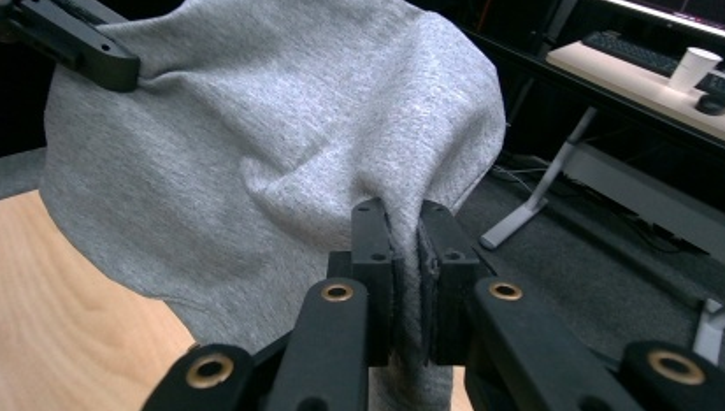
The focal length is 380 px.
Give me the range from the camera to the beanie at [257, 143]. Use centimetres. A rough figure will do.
17 cm
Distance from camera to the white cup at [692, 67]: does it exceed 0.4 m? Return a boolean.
true
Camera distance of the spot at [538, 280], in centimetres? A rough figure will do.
144 cm
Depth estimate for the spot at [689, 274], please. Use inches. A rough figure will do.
64 in
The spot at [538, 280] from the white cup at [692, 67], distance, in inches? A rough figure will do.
32 in
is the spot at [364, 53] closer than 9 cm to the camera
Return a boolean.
false
